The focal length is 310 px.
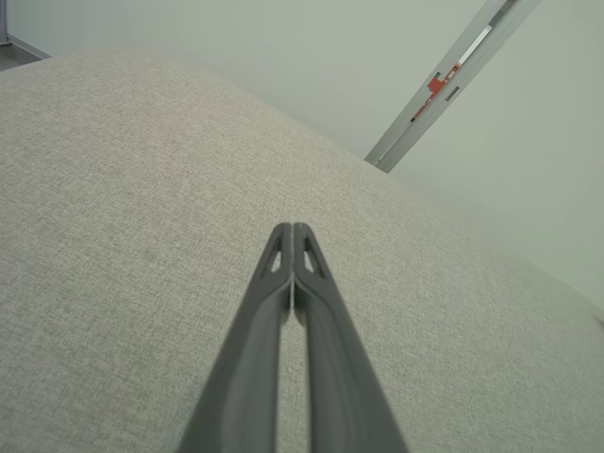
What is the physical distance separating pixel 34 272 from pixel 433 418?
26.7 cm

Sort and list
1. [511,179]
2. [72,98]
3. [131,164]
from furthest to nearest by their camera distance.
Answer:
1. [511,179]
2. [72,98]
3. [131,164]

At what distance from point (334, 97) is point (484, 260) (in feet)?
1.572

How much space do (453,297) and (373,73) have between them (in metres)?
0.538

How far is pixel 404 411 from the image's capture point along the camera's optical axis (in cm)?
21.1

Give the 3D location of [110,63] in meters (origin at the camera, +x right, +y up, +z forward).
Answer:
(-0.217, 0.186, 0.324)

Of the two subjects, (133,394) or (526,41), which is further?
(526,41)

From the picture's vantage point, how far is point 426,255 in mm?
347

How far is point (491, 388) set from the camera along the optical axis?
26.3cm

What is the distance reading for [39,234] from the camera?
6.47 inches

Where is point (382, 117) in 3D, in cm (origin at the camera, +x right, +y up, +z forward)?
(18.9, 25.8, 72.5)

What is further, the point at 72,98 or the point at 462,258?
the point at 462,258

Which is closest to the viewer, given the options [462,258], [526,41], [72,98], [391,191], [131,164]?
[131,164]

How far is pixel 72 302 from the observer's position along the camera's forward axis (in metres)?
0.154

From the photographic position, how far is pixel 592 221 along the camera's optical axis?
82.3 centimetres

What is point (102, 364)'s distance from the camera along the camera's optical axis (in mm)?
146

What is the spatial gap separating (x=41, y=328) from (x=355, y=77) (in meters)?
0.704

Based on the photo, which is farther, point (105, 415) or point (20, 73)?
point (20, 73)

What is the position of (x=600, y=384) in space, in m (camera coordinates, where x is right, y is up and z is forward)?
(0.348, -0.185, 0.362)

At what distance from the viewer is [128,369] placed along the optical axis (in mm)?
150

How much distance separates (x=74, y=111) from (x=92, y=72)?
0.088m

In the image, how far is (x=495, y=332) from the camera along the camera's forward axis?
1.037 ft

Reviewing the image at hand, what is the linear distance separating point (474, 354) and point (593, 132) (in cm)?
72.1
